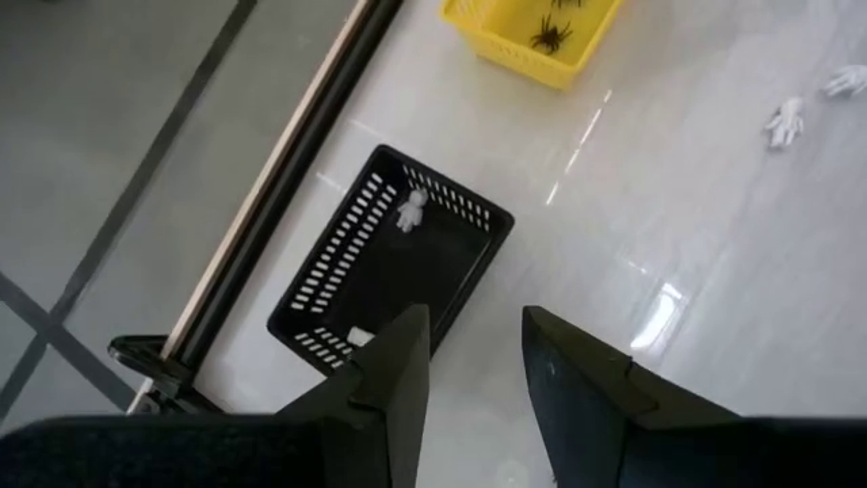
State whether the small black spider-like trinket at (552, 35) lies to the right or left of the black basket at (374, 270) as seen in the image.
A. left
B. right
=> B. right
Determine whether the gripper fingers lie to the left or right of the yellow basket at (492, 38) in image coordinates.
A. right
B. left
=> B. left
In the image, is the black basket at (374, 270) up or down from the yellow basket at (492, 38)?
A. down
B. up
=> A. down
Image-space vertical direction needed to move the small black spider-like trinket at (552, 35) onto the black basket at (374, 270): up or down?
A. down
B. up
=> A. down
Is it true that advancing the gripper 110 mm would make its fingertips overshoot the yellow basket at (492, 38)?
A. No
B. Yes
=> A. No
